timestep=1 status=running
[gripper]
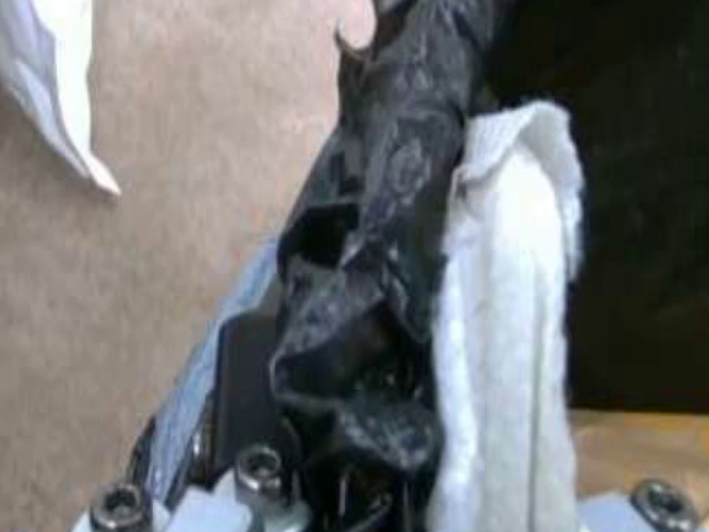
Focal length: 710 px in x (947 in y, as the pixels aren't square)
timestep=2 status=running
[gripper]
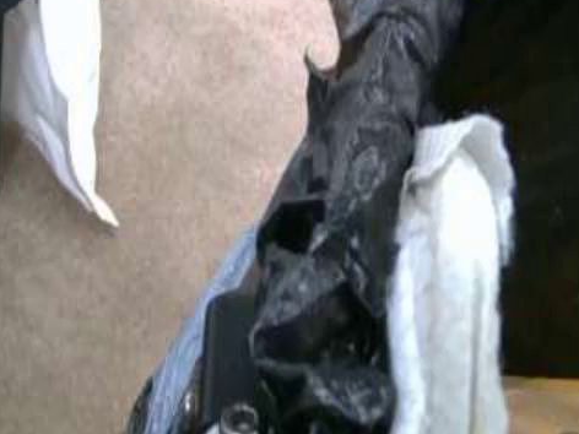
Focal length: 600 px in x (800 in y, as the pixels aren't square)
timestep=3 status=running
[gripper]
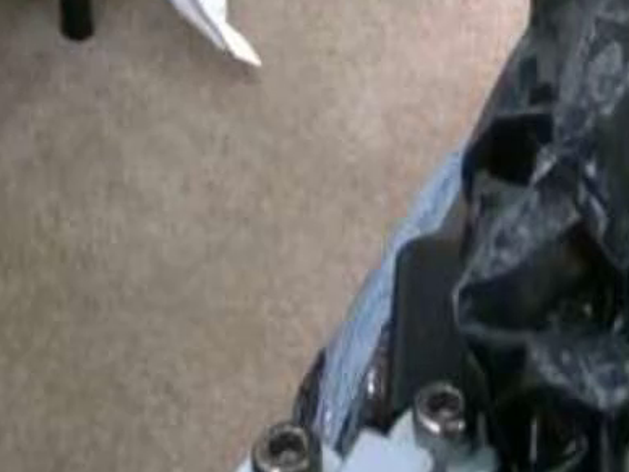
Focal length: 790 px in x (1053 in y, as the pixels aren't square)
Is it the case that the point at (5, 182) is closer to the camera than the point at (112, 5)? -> yes
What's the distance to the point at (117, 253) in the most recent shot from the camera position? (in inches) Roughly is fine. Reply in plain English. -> Maybe 24 in.
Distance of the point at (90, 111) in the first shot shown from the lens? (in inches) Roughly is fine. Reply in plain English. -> Looks like 29 in.
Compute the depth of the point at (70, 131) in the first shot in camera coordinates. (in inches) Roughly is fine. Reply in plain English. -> It's roughly 25 in from the lens.
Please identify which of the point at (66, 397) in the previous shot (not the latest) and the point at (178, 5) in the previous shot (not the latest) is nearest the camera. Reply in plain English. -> That's the point at (66, 397) in the previous shot (not the latest).
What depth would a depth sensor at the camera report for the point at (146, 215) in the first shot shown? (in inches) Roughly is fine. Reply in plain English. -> The point at (146, 215) in the first shot shown sits about 27 in away.
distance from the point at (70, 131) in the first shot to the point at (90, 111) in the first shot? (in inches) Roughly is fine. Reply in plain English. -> Somewhere around 5 in.
